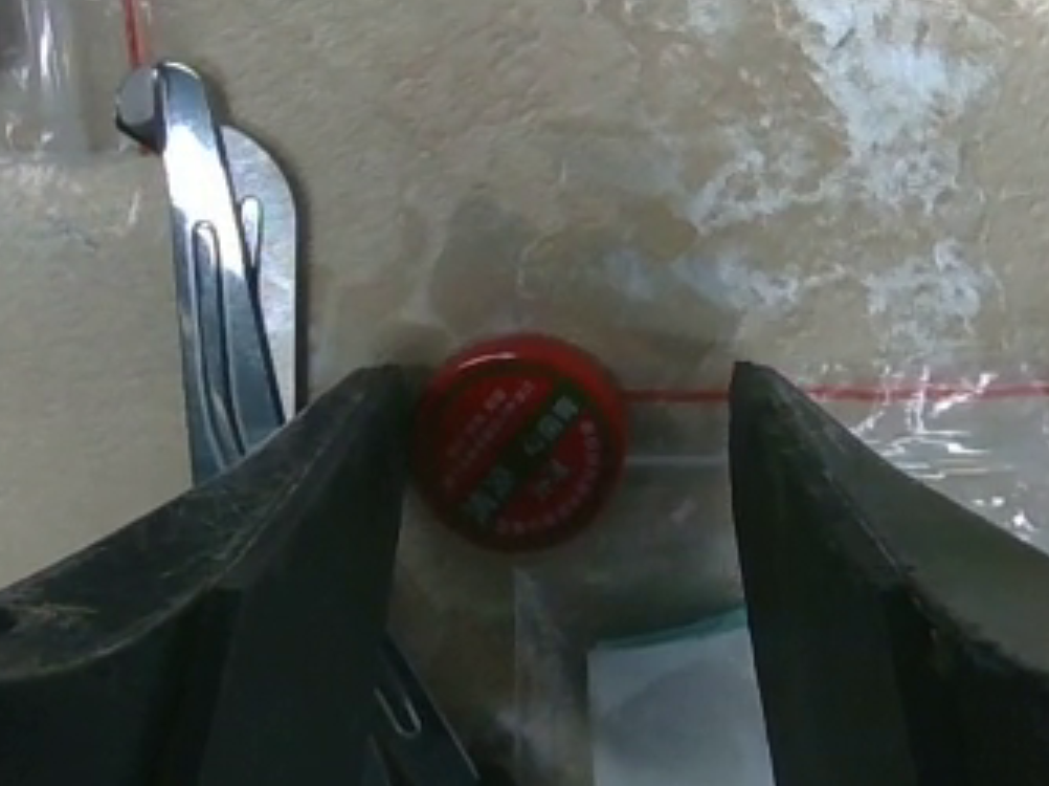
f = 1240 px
[request] The small red tin near (522,438) — how wide is it in reality? (Unit: centimeters)
[reply] 2.5 cm
